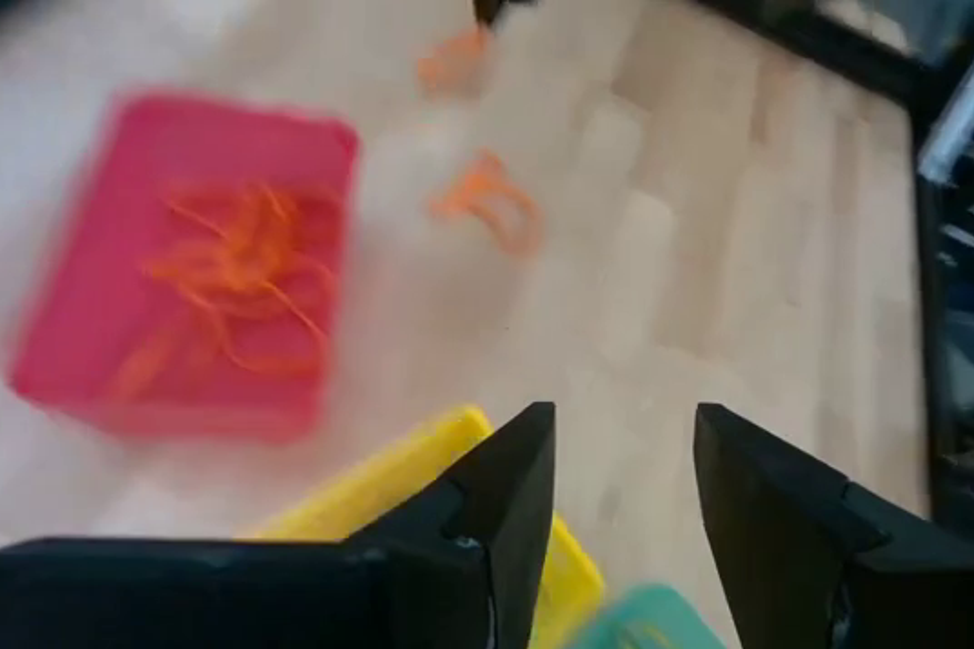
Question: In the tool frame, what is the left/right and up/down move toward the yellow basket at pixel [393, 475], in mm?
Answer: 90 millimeters left / 105 millimeters down

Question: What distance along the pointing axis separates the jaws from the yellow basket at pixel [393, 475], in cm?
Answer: approx. 14.6 centimeters

